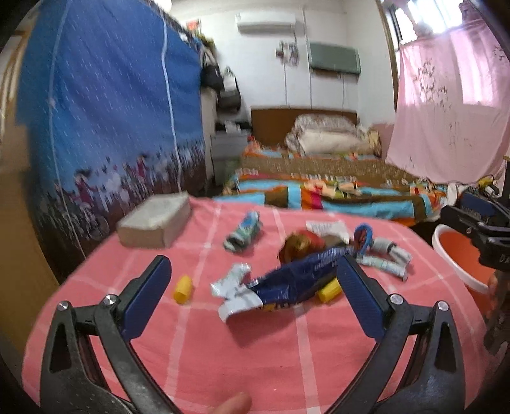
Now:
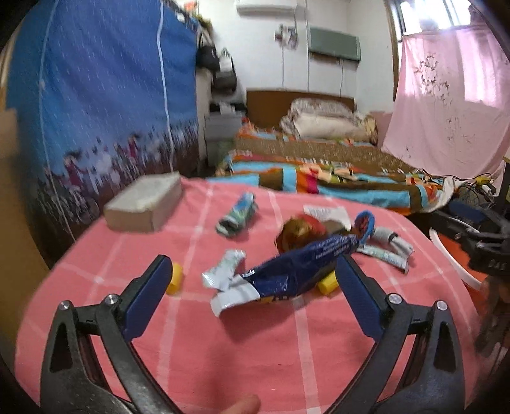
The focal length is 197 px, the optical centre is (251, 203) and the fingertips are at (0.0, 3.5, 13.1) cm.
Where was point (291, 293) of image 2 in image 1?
[292, 300]
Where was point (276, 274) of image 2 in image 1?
[277, 284]
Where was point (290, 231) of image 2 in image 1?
[292, 245]
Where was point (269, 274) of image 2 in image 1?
[271, 284]
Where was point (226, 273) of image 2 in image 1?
[232, 284]
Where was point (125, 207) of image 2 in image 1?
[137, 225]
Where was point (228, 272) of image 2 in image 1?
[234, 283]
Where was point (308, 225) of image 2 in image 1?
[308, 240]
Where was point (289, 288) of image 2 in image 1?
[289, 296]
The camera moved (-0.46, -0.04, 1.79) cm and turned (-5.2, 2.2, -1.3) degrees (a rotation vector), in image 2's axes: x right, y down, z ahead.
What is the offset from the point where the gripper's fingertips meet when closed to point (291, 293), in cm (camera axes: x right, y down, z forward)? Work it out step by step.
Same point in image 1: (292, 300)
Lens distortion: too large to triangulate
Depth ≈ 14.0 cm
Right of the camera ≈ 3.2 cm
Down from the camera ≈ 7.1 cm
Offset = (right, down, depth) - fingertips = (3.2, 7.1, 14.0) - (0.0, 3.5, 13.1) = (3.2, 3.6, 0.9) cm
Between the fingers? no
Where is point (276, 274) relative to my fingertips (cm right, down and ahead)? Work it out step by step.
Same point in image 1: (277, 284)
Lens distortion: too large to triangulate
Depth ≈ 14.1 cm
Right of the camera ≈ 1.9 cm
Down from the camera ≈ 5.4 cm
Offset = (right, down, depth) - fingertips = (1.9, 5.4, 14.1) - (0.0, 3.5, 13.1) = (1.9, 1.9, 1.0) cm
Between the fingers? no
